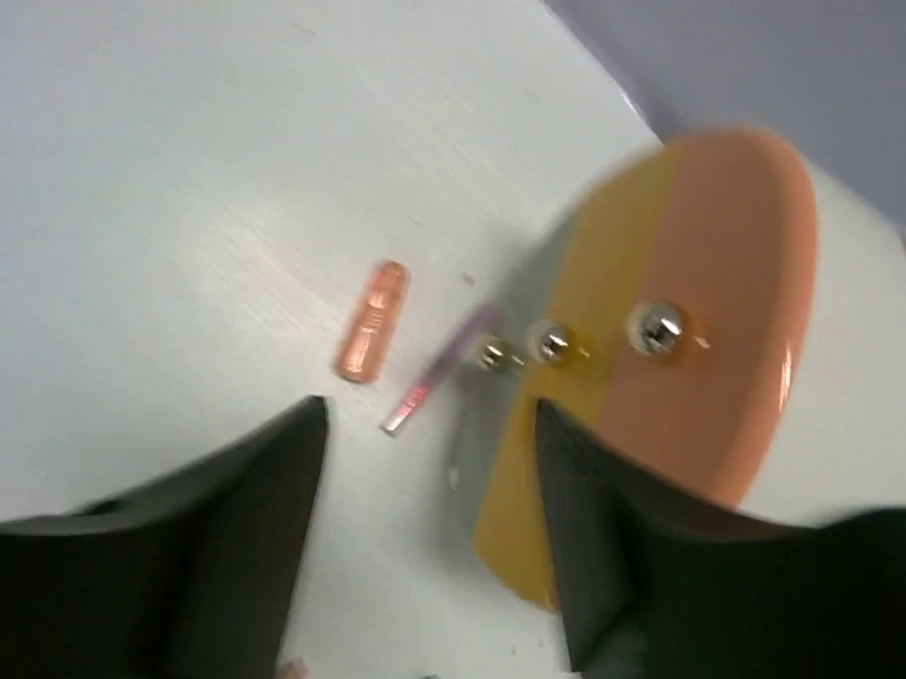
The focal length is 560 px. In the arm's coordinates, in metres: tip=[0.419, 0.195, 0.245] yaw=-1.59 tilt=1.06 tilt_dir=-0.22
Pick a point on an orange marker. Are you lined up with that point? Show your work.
Orange marker: at (363, 350)
Where the gripper would land if it went straight down: (327, 416)
Error right in the picture ~ 0.020 m
Error up in the picture ~ 0.043 m
Picture right, in the arm's axes = (cos(yaw), sin(yaw)) = (cos(-1.59), sin(-1.59)) = (-0.019, -1.000)
Picture up, in the arm's axes = (-sin(yaw), cos(yaw)) = (1.000, -0.019)
Move = error right * picture right + error up * picture up = 0.020 * (-0.019, -1.000) + 0.043 * (1.000, -0.019) = (0.043, -0.021) m
Target = tip + move = (0.419, 0.195) + (0.043, -0.021) = (0.462, 0.174) m
Distance to move = sqrt(0.043**2 + (-0.021)**2) = 0.048 m
Lined up (within 0.02 m)? 0.048 >= 0.02, so no
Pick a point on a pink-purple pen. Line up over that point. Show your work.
Pink-purple pen: at (479, 318)
Where the gripper would land if it went straight down: (327, 416)
Error right in the picture ~ 0.106 m
Error up in the picture ~ 0.071 m
Picture right, in the arm's axes = (cos(yaw), sin(yaw)) = (cos(-1.59), sin(-1.59)) = (-0.019, -1.000)
Picture up, in the arm's axes = (-sin(yaw), cos(yaw)) = (1.000, -0.019)
Move = error right * picture right + error up * picture up = 0.106 * (-0.019, -1.000) + 0.071 * (1.000, -0.019) = (0.069, -0.107) m
Target = tip + move = (0.419, 0.195) + (0.069, -0.107) = (0.488, 0.088) m
Distance to move = sqrt(0.069**2 + (-0.107)**2) = 0.127 m
Lined up to begin with (within 0.02 m)? 0.127 >= 0.02, so no
